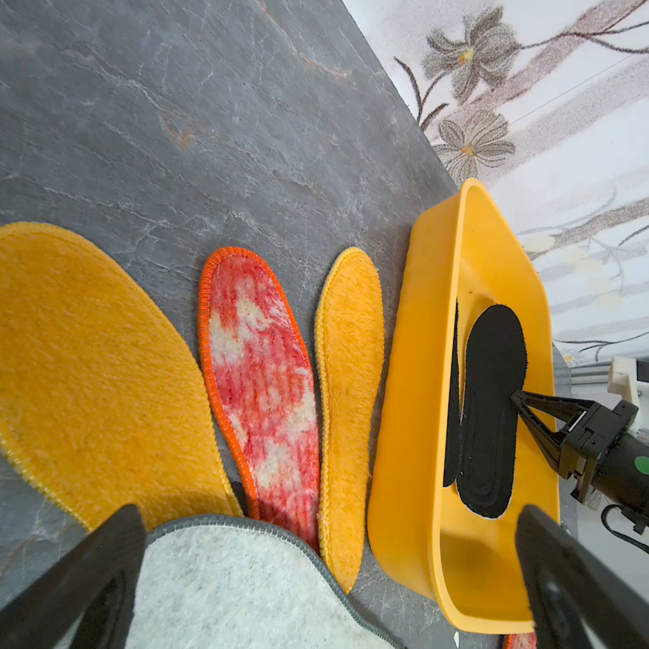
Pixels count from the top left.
Prompt: Give the straight-line distance between the red speckled insole located at 257,370 and the tool tip. No need to be exact. Spell it out.
Response: thirteen centimetres

Prompt: Give the straight-line distance between the orange-yellow insole located at 88,388 and the tool tip. No need to be exact. Spell it out.
Response: twelve centimetres

